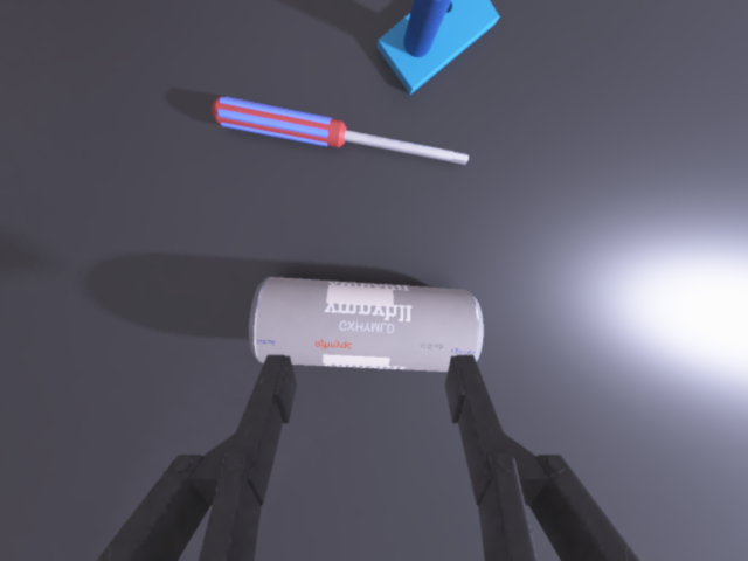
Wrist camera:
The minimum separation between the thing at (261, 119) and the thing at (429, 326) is 82 millimeters.
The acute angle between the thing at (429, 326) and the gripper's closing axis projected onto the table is 4°.
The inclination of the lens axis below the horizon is 80°.
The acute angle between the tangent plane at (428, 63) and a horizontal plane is 0°.
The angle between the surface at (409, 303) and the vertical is 41°.
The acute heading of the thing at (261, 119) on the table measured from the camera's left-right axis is 10°.
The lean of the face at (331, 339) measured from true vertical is 86°.
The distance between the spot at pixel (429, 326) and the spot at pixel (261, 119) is 157 millimeters.
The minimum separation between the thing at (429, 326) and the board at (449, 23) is 123 millimeters.
